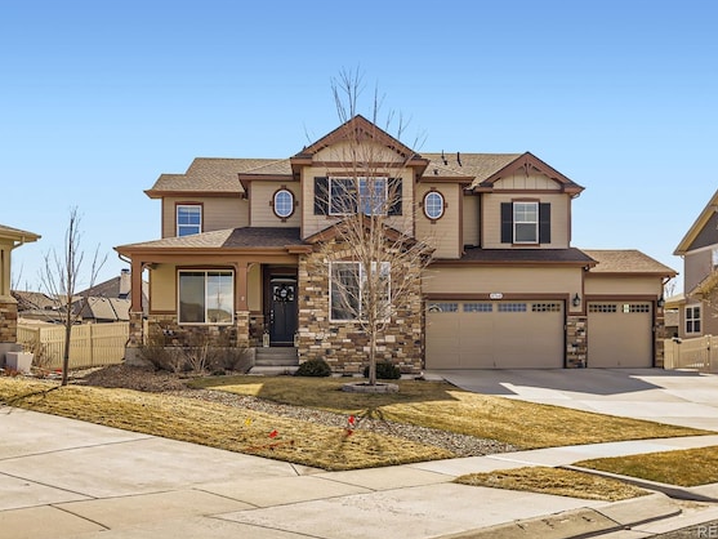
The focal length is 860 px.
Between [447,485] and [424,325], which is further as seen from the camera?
[424,325]

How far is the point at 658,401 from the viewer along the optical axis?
876 inches

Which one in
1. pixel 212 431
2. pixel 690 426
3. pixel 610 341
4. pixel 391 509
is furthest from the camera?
pixel 610 341

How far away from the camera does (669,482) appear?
39.4 feet

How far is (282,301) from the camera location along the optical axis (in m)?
28.8

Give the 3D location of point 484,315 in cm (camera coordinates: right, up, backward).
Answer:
(430, -157, -2953)

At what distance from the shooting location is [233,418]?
15859mm

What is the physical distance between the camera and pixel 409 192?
91.0ft

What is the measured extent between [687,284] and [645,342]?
11284 millimetres

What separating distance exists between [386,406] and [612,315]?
15388 millimetres

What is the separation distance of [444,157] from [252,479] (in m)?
23.6

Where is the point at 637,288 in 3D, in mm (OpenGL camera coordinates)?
(9997, -670, -30766)

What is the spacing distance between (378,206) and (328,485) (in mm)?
10875

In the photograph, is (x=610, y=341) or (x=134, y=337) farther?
(x=610, y=341)

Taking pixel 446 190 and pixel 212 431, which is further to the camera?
pixel 446 190

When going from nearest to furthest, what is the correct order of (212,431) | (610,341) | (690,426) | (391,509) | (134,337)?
1. (391,509)
2. (212,431)
3. (690,426)
4. (134,337)
5. (610,341)

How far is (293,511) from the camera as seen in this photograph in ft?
31.8

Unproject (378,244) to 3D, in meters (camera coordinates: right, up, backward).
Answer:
(0.45, 0.58, -19.90)

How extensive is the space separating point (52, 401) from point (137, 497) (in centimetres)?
721

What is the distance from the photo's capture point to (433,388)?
21766 mm

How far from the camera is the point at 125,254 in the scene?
2657 centimetres

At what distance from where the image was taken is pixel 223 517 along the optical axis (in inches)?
364

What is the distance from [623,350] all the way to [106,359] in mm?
17898
